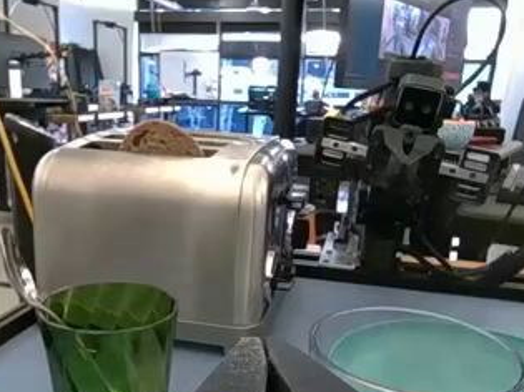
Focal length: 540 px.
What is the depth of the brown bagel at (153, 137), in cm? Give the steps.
Actual size: about 7.4 cm
Opposite edges: (126, 135), (197, 141)
Size in the image = sqrt((197 - 126)^2 + (141 - 135)^2) = 71 px
Depth = focal length * actual size / size in the image = 540 * 7.4 / 71 = 56.3 cm
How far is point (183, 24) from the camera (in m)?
5.115
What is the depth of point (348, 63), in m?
1.034
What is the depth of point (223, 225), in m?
0.509
